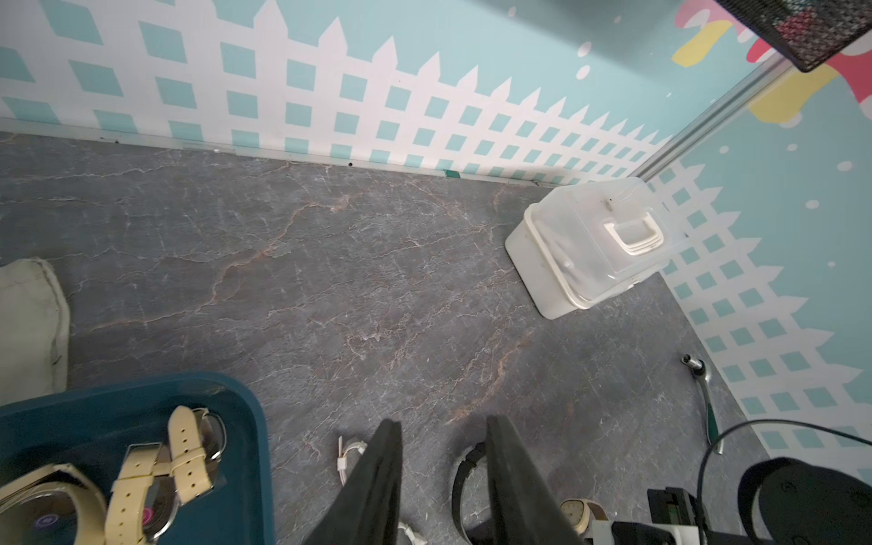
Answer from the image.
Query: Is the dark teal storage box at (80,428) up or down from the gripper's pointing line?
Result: Shift down.
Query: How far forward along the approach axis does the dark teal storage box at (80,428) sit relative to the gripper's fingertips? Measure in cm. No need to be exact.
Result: About 7 cm, forward only.
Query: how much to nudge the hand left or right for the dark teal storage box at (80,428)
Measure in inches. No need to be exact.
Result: Roughly 9 in to the left.
